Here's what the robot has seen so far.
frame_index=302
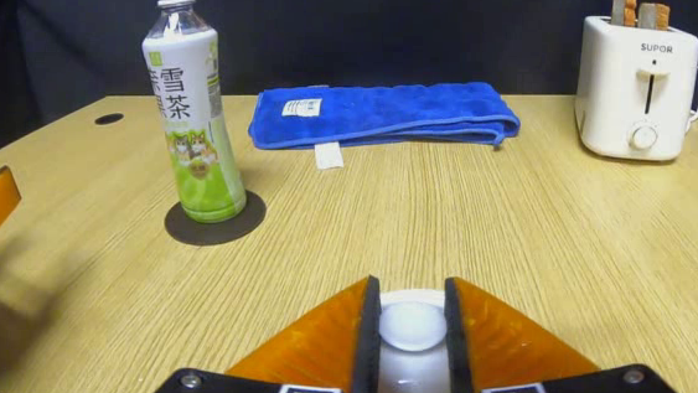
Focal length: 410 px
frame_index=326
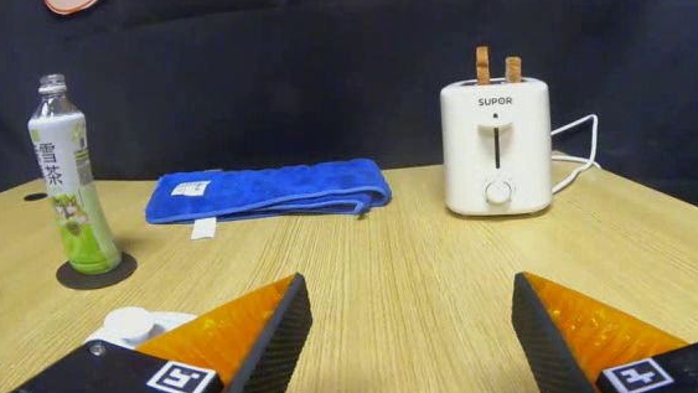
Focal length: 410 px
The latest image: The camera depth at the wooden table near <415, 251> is 0.385 meters.
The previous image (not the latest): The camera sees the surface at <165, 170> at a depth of 0.450 meters.
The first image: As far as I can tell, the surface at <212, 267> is 0.293 meters from the camera.
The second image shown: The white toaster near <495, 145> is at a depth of 0.410 meters.
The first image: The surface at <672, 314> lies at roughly 0.185 meters from the camera.
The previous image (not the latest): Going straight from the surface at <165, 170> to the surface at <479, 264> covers 0.371 meters.
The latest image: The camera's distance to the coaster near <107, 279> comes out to 0.344 meters.
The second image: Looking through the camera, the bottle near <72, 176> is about 0.316 meters away.
